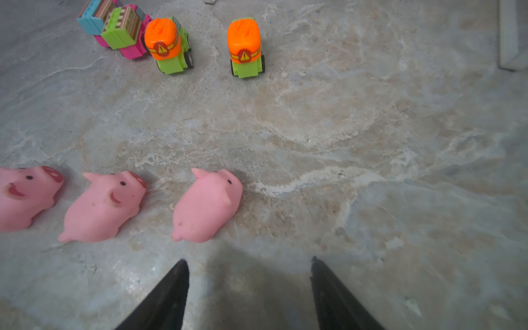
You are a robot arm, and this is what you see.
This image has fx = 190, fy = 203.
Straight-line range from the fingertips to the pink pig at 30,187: 0.154 meters.
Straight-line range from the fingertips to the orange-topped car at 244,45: 0.139 meters.
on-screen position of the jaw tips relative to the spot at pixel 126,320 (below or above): Above.
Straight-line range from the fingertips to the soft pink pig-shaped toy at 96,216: 0.094 meters.
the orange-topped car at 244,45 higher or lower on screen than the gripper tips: Higher.
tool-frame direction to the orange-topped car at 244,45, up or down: Up.
